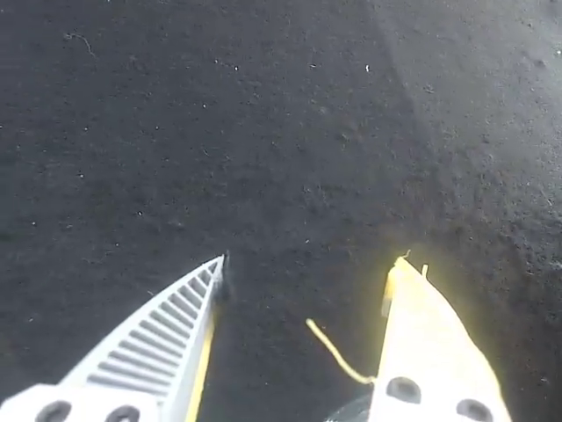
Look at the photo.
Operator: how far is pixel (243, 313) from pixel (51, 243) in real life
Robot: 0.090 m
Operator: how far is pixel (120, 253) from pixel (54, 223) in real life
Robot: 0.032 m
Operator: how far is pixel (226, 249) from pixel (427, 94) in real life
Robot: 0.194 m
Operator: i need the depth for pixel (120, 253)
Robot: 0.180 m
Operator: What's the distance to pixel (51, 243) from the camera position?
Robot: 0.175 m
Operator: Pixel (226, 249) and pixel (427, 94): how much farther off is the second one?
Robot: 0.095 m
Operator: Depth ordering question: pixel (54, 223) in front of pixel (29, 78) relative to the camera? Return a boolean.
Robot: true
